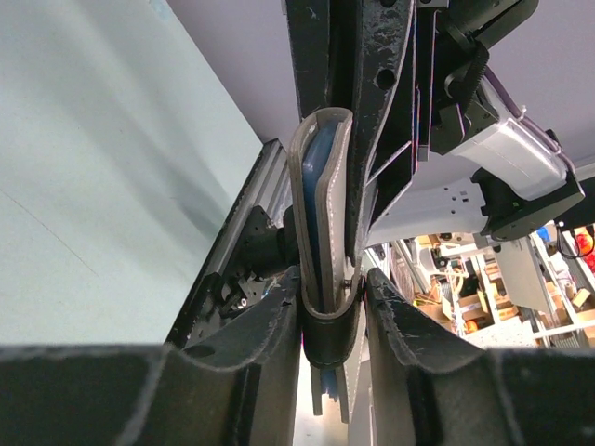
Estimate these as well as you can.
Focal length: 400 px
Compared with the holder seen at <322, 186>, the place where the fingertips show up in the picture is lower.
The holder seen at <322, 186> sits 0.049 meters from the gripper's fingertips.
